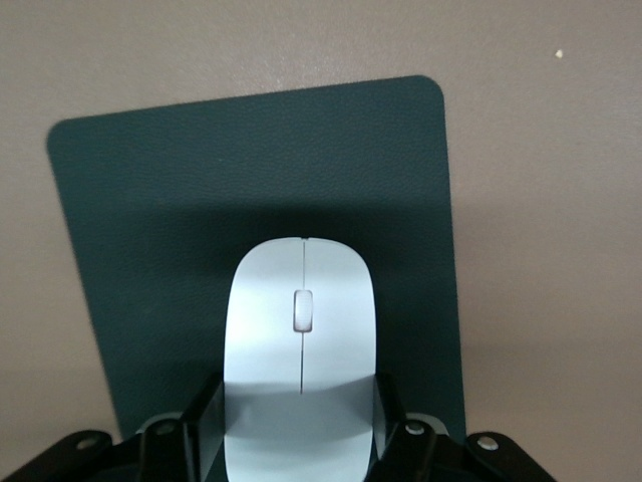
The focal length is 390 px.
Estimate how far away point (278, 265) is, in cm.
15.0
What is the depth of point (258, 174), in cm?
16.3
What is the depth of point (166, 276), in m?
0.17
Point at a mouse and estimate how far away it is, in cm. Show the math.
Location: (299, 358)
Endpoints: (224, 359), (375, 359)
Apparent span = 375 - 224 = 151 px
Real span ~ 5.6 cm
Depth = focal length * real span / apparent span = 390 * 5.6 / 151 = 14.5 cm
